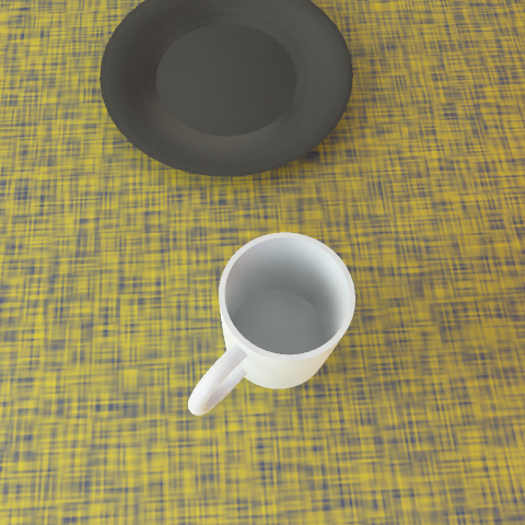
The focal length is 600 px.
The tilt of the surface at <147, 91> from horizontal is 21 deg.
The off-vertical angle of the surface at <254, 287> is 2 deg.
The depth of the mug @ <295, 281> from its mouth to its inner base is 3.1 inches.
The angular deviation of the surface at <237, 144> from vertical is 70 deg.
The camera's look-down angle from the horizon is 67 deg.
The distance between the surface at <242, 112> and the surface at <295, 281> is 6.3 inches.
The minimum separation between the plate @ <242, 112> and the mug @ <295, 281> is 3.4 inches.
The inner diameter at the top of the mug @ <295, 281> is 2.7 inches.
